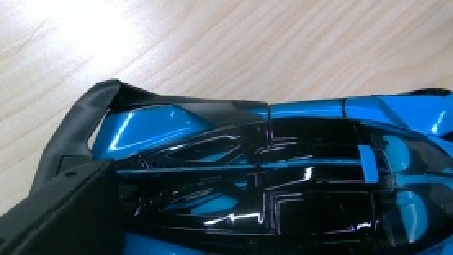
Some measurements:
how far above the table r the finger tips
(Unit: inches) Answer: approx. 0.7 in
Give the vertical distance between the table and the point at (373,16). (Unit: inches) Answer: approx. 0.0 in
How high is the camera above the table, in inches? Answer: approx. 4.6 in
